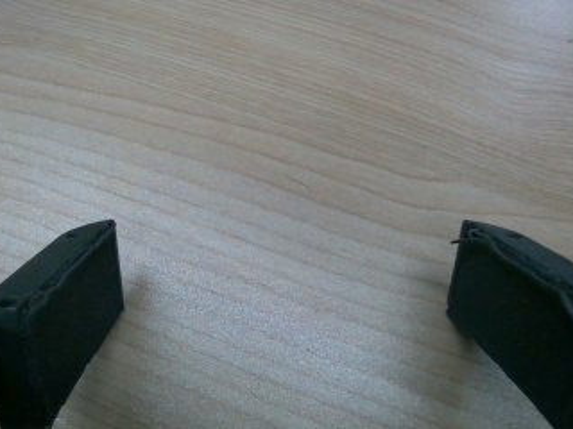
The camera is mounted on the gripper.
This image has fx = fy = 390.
Range to point [418, 394]?
Answer: 93 millimetres
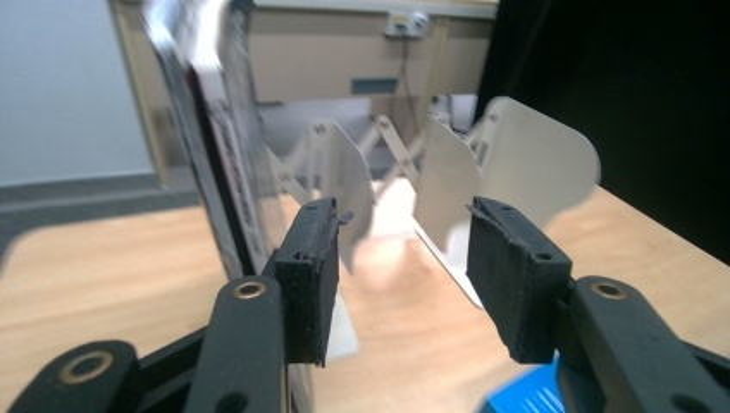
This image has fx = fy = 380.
Range to point [47, 124]?
Answer: 1252 millimetres
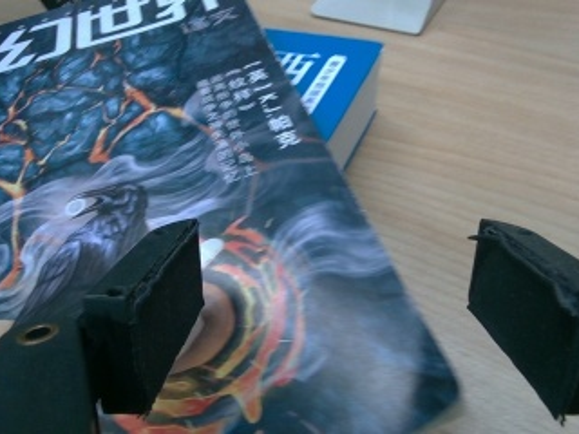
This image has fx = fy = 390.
Range to point [308, 80]?
Answer: 169 millimetres
